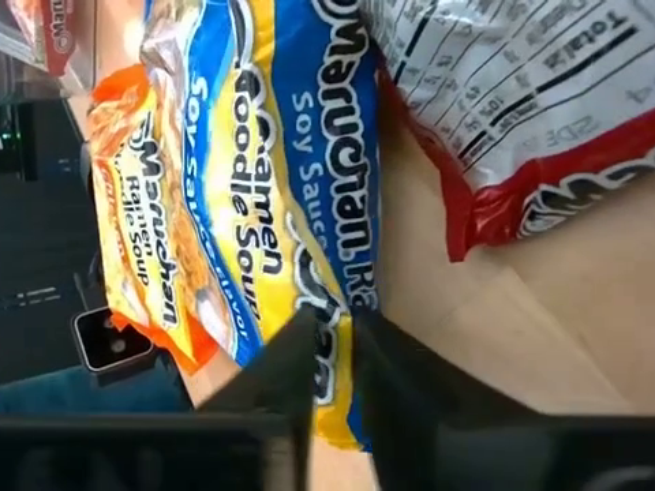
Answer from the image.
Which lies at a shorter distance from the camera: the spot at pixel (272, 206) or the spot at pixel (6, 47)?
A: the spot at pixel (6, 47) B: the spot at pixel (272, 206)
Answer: B: the spot at pixel (272, 206)
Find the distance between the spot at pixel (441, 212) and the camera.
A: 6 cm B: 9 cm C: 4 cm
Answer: B: 9 cm
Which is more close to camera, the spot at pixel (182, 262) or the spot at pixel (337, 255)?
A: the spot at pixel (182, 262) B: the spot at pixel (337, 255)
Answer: B: the spot at pixel (337, 255)
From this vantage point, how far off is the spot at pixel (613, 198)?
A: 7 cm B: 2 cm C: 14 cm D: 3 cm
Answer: A: 7 cm
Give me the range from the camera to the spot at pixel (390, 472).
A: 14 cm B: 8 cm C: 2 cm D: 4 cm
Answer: B: 8 cm
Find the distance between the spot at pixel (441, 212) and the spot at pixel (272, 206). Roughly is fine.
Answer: 3 cm
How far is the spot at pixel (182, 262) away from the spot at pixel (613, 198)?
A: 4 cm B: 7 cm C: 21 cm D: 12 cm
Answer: D: 12 cm
